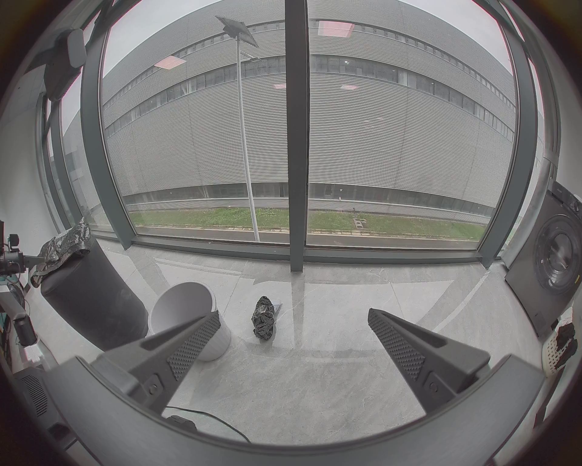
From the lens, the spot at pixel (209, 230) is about 92.5 centimeters away.
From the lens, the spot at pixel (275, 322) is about 58.3 centimeters away.
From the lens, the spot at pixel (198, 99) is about 51.3 centimeters away.
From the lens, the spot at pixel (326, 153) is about 61.2 centimeters away.
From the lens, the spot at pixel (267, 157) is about 65.0 centimeters away.
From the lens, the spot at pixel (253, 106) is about 53.1 centimeters away.
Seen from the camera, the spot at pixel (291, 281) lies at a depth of 75.9 centimeters.
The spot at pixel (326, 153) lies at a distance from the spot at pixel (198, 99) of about 64.2 centimeters.
